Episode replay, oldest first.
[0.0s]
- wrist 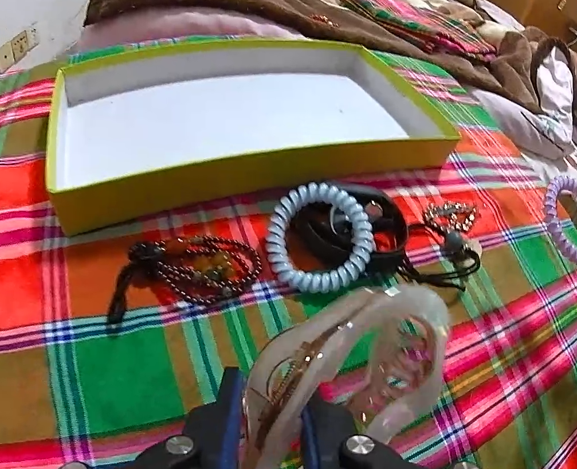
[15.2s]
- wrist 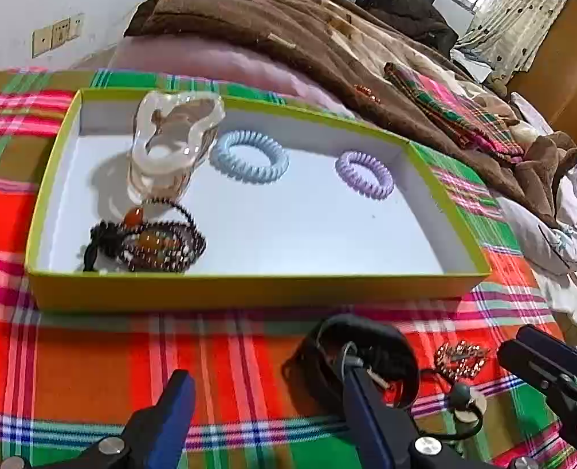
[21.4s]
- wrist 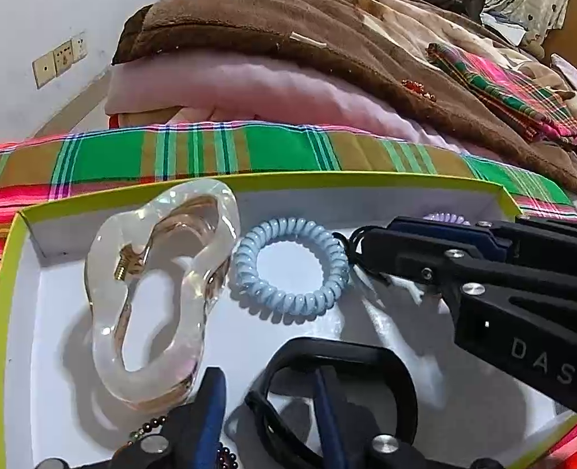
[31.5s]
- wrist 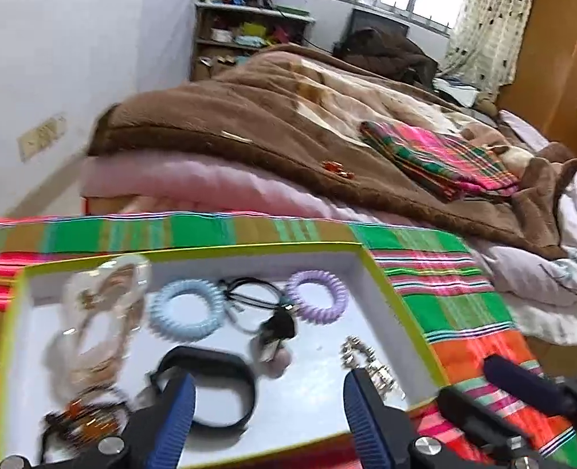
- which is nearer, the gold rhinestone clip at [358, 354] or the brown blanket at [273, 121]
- The gold rhinestone clip, I think.
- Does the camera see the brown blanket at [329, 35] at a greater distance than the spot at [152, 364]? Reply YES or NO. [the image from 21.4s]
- YES.
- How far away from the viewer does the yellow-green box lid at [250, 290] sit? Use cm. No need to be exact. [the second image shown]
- I'd estimate 15 centimetres.
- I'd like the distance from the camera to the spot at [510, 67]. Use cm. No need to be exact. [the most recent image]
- Roughly 198 centimetres.
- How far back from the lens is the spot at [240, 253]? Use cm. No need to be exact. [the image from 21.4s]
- 16 centimetres or so.
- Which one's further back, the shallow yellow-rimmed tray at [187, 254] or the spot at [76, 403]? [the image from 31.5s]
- The shallow yellow-rimmed tray at [187, 254], it's more distant.
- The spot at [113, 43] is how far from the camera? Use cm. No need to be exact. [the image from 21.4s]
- I'd say 106 centimetres.
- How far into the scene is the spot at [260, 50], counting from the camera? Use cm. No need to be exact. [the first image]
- Estimated at 28 centimetres.
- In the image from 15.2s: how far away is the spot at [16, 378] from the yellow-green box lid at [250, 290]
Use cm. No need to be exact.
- Close to 11 centimetres.
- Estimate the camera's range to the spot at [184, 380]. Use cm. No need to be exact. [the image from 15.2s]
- Close to 10 centimetres.
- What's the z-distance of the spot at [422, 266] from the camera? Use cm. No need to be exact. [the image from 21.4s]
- It's about 13 centimetres away.
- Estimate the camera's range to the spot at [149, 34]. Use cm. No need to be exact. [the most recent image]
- Roughly 146 centimetres from the viewpoint.
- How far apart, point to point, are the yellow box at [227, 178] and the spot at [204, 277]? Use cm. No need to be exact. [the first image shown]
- Roughly 6 centimetres.
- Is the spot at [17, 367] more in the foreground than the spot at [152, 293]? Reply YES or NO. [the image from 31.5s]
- YES.
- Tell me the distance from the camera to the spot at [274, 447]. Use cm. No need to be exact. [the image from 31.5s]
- It's about 18 centimetres away.
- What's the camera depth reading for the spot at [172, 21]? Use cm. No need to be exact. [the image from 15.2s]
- I'd say 40 centimetres.
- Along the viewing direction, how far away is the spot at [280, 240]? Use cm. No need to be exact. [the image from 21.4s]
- Close to 18 centimetres.
